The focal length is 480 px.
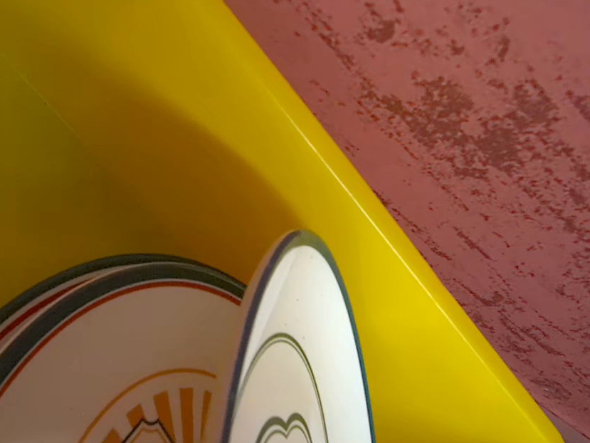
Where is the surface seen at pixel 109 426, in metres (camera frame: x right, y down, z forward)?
(-0.061, 0.063, 0.146)

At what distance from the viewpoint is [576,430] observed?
0.534m

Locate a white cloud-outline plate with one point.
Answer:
(298, 388)

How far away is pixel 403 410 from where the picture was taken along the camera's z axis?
0.237 m

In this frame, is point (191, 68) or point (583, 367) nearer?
point (191, 68)

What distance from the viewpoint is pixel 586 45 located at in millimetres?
206

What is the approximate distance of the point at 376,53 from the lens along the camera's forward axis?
0.217 m

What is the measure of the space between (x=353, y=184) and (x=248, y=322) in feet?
0.292

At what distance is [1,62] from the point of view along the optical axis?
18.7cm

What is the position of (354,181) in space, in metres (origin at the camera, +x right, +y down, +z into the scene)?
(0.019, -0.013, 0.182)

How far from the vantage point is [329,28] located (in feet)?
0.690

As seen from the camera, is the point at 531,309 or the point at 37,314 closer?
the point at 37,314

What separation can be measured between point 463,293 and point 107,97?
27.5cm

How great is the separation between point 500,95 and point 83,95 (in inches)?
6.86

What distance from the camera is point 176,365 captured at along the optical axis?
16.7cm

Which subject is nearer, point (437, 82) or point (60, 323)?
point (60, 323)

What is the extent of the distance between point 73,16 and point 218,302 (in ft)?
0.372

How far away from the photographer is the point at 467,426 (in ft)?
0.751
